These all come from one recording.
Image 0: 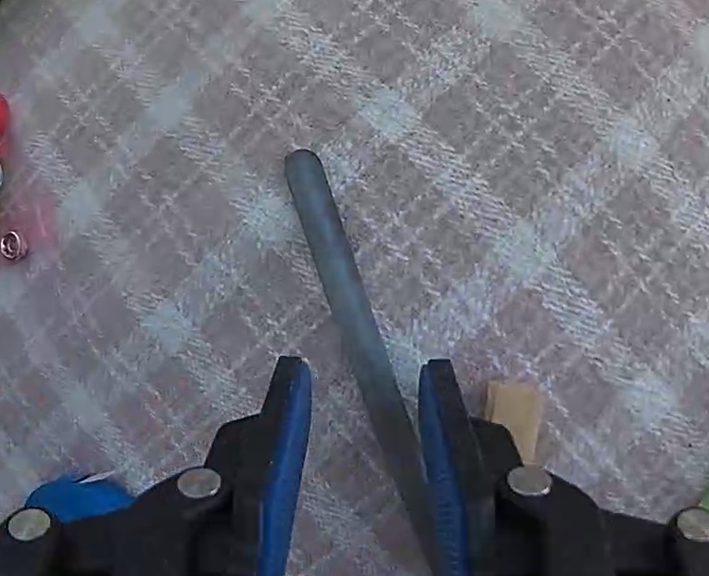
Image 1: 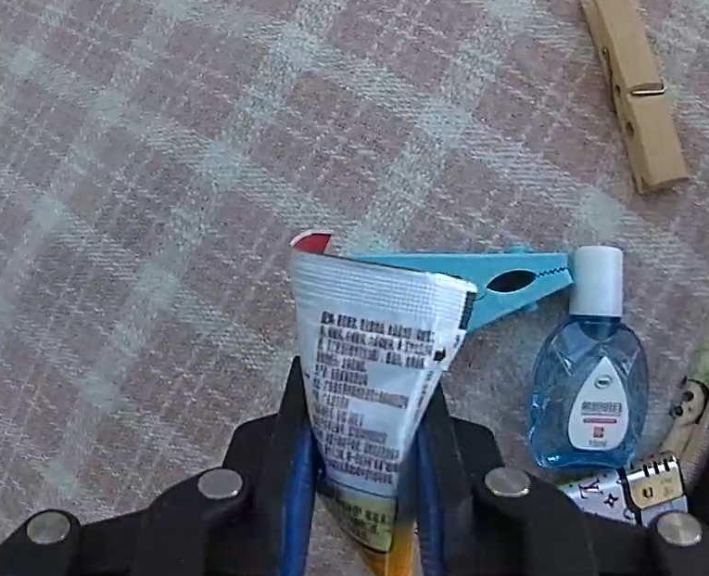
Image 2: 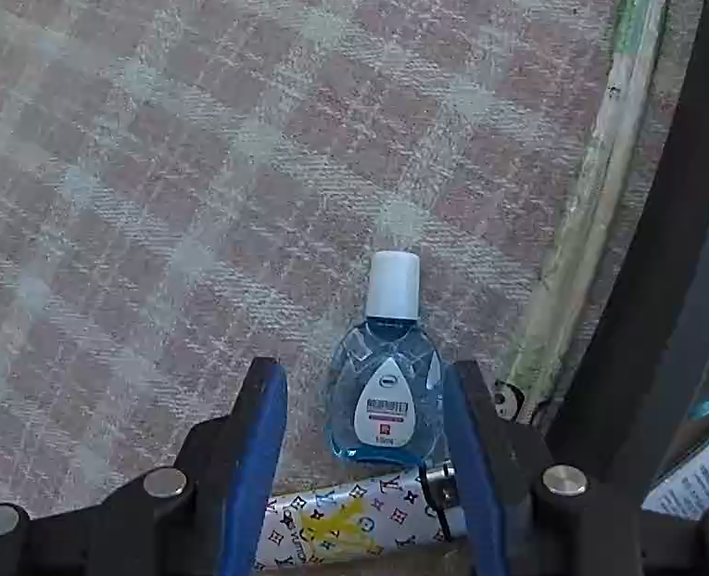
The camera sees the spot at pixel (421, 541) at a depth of 140 mm.
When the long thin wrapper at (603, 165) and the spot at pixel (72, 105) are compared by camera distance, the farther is the spot at pixel (72, 105).
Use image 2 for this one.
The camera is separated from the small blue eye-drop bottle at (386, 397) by 138 mm.
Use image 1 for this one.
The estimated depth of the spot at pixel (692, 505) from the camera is 130 mm.
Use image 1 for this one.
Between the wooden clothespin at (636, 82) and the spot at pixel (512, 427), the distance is 95 mm.
